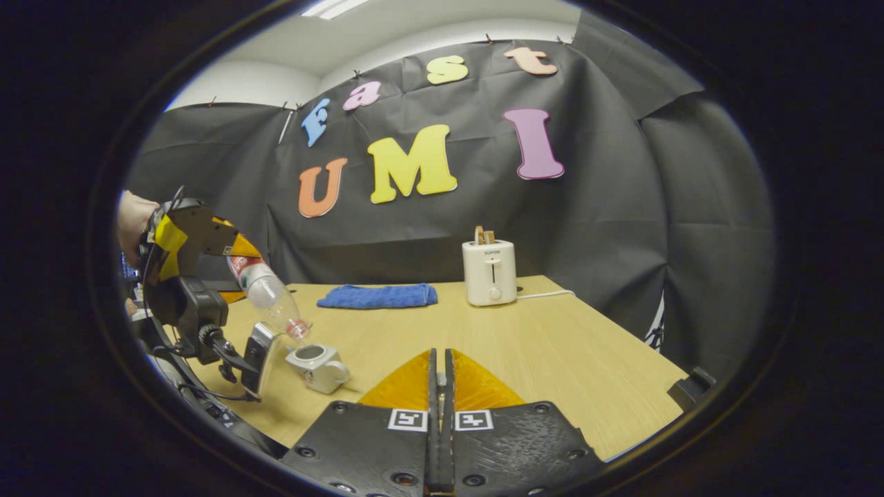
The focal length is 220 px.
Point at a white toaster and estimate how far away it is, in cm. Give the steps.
Location: (489, 271)
Edges: (464, 274), (515, 270)
Span in pixels = sqrt((515 - 464)^2 + (274 - 270)^2) = 51 px
Physical span ≈ 11.7 cm
Distance = focal length * physical span / span in pixels = 220 * 11.7 / 51 = 50.5 cm
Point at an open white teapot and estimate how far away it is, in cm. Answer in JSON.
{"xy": [317, 366], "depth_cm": 17.8}
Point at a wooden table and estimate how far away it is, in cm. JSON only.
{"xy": [552, 346], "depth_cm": 27.4}
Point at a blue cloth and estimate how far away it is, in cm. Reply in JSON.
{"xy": [379, 296], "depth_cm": 59.1}
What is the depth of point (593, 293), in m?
0.575
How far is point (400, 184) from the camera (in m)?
0.764
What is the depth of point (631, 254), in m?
0.494
